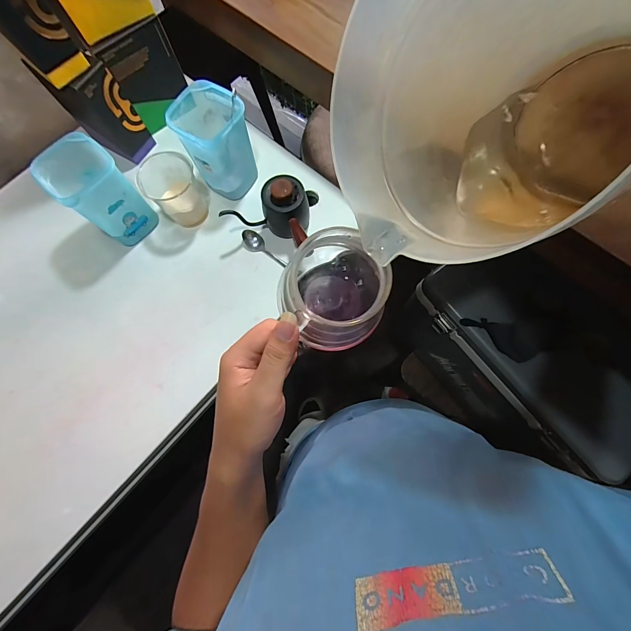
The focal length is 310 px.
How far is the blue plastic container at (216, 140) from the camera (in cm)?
53.0
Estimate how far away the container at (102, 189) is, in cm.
51.7
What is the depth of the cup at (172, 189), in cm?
54.7
